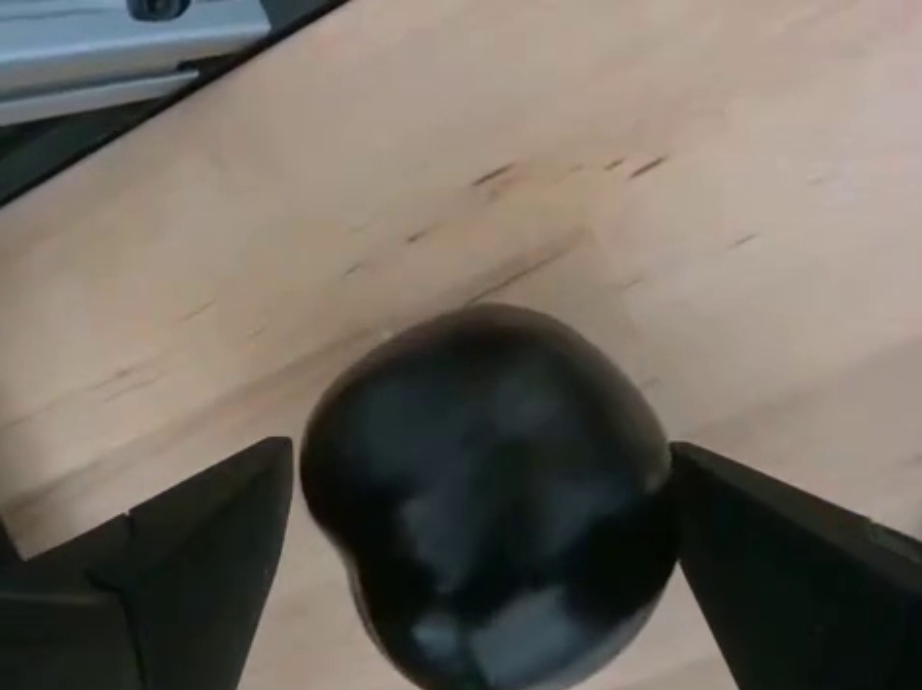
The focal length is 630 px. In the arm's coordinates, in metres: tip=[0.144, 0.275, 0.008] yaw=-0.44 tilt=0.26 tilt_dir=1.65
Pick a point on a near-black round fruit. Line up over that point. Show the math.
Near-black round fruit: pixel (488, 496)
Going straight down, the gripper lands at: (487, 462)
Error right in the image ≈ 0.001 m
Error up in the image ≈ 0.005 m (measured in the arm's xy plane; from this camera angle, the point appears below the landing spot)
Image right, in the arm's axes = (cos(yaw), sin(yaw)) = (cos(-0.44), sin(-0.44)) = (0.905, -0.426)
Image up, in the arm's axes = (-sin(yaw), cos(yaw)) = (0.426, 0.905)
Move = error right × image right + error up × image up = 0.001 × (0.905, -0.426) + 0.005 × (0.426, 0.905) = (0.003, 0.004) m
Target = tip + move = (0.144, 0.275) + (0.003, 0.004) = (0.147, 0.279) m
Distance to move = √(0.003² + 0.004²) = 0.005 m
Already lined up (within 0.02 m)? 0.005 < 0.02, so yes
